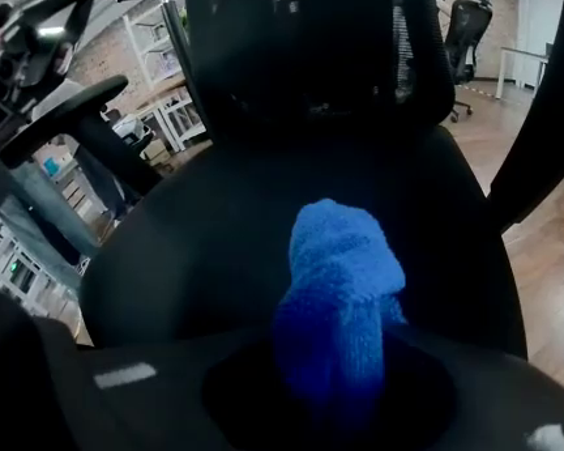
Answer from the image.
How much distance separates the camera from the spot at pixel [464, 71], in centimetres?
~84.0 cm

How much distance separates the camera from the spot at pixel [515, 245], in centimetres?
~43.4 cm

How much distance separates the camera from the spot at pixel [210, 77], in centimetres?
~33.0 cm

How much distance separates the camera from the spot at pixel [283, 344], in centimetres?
~7.1 cm

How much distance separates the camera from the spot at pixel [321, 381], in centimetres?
~6.2 cm

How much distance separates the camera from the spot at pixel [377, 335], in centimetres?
~6.2 cm

